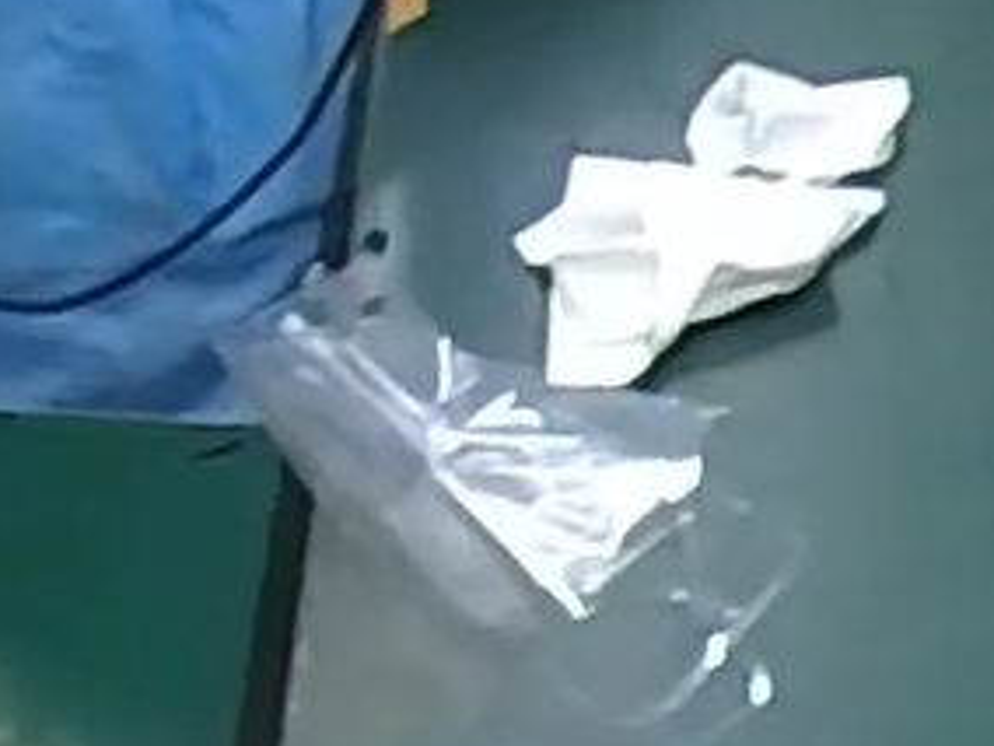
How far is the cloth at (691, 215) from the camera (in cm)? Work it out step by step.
Opposite edges: (546, 306), (912, 90)
True size ≈ 12.8 cm
Apparent size = √((912 − 546)² + (306 − 90)²) = 425 px
Focal length ≈ 2180 px
Distance = focal length × true size ÷ apparent size = 2180 × 12.8 ÷ 425 = 65.7 cm
